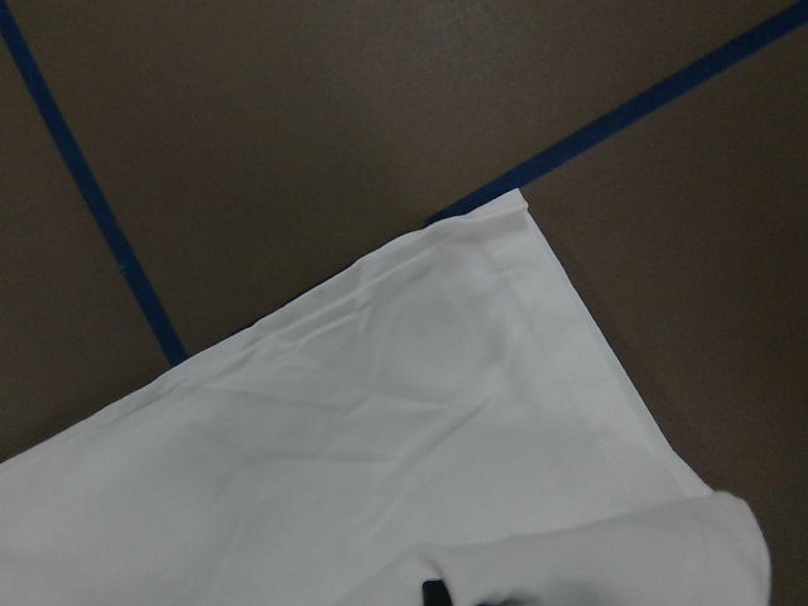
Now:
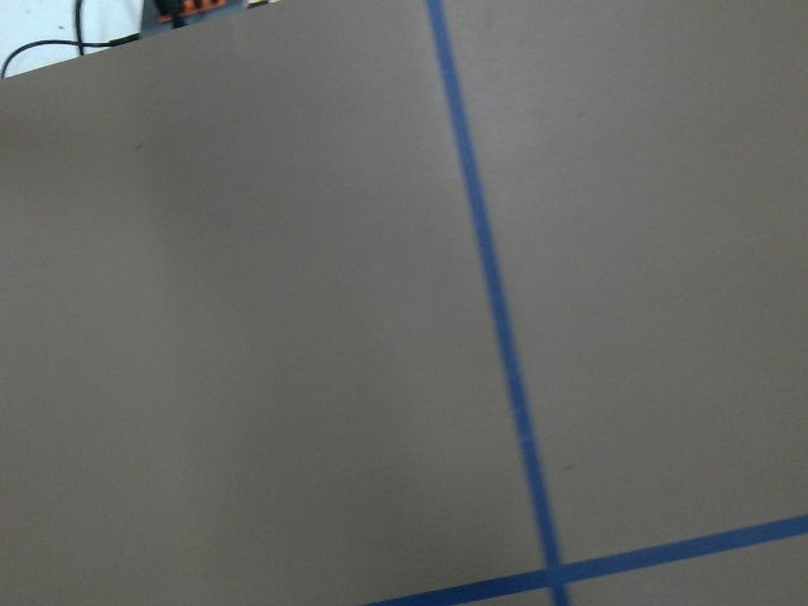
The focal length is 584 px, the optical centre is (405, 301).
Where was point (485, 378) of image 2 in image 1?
out of view
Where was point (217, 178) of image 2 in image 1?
out of view
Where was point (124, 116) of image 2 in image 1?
out of view
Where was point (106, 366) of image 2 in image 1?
out of view
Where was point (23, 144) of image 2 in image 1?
out of view
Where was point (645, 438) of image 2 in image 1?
out of view
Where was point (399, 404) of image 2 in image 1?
out of view
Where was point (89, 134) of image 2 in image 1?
out of view
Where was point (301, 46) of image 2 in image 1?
out of view
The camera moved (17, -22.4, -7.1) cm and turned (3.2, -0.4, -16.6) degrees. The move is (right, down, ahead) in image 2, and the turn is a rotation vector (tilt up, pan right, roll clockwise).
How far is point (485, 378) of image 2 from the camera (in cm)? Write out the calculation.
Match in image 1: out of view, so can't triangulate
Depth ≈ 35.1 cm
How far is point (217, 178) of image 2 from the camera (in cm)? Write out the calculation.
Match in image 1: out of view, so can't triangulate
Depth ≈ 38.8 cm
